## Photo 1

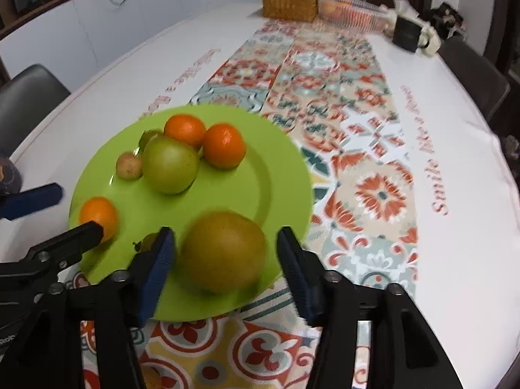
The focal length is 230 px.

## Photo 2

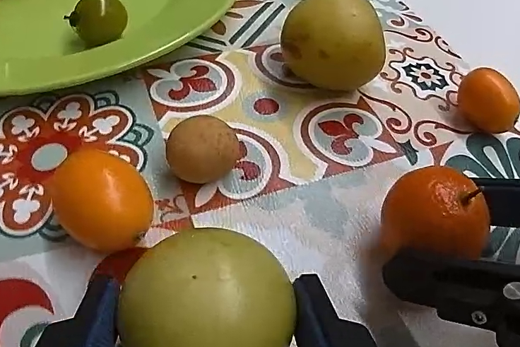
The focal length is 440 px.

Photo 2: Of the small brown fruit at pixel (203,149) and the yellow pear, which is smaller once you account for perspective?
The small brown fruit.
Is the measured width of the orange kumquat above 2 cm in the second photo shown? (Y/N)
Y.
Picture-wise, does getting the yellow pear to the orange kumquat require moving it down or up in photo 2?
Down.
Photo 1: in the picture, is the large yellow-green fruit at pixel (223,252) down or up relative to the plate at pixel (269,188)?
Down.
